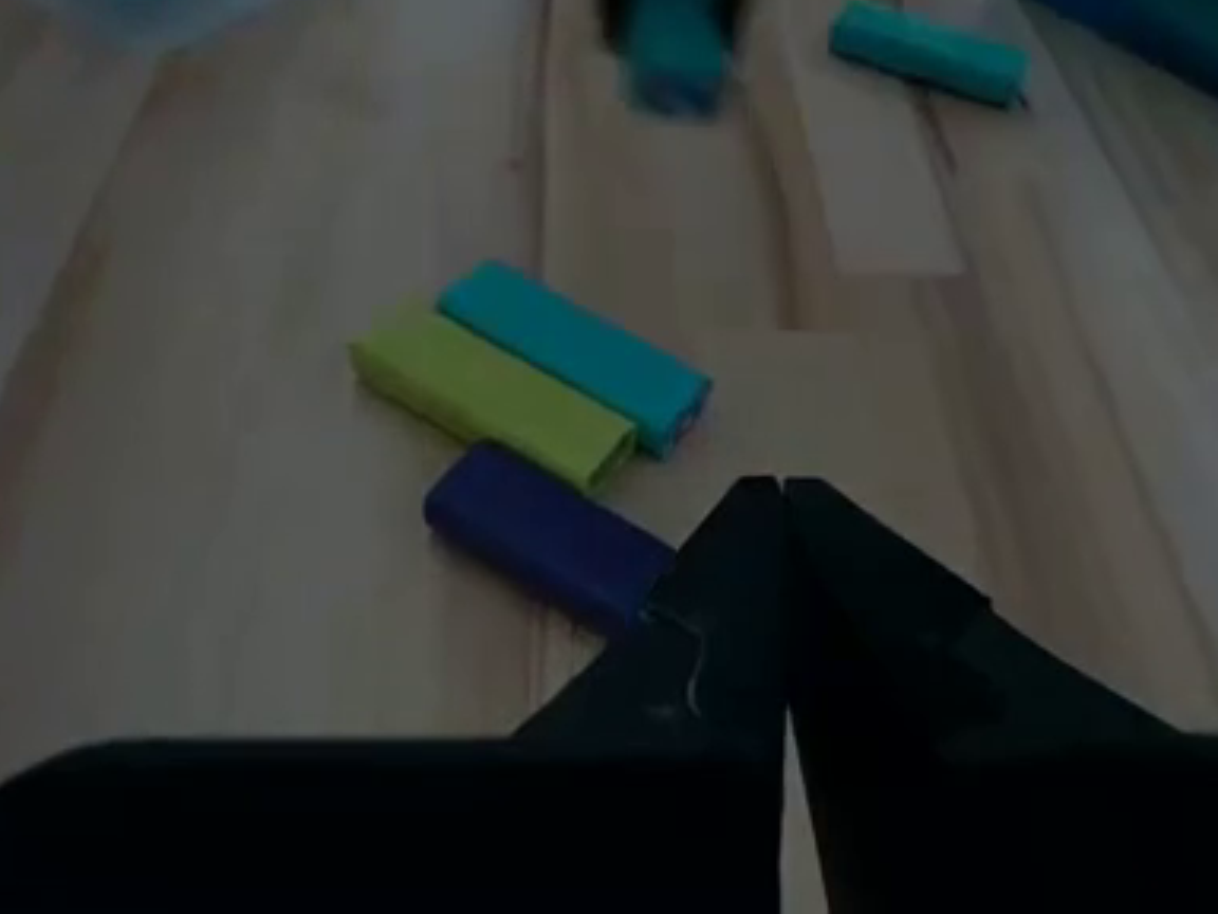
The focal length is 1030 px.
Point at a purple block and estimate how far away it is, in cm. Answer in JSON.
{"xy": [502, 512], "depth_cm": 24.4}
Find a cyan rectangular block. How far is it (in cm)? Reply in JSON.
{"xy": [588, 353], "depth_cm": 27.8}
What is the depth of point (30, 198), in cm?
31.9
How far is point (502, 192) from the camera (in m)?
0.342
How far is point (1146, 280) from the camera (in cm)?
34.1
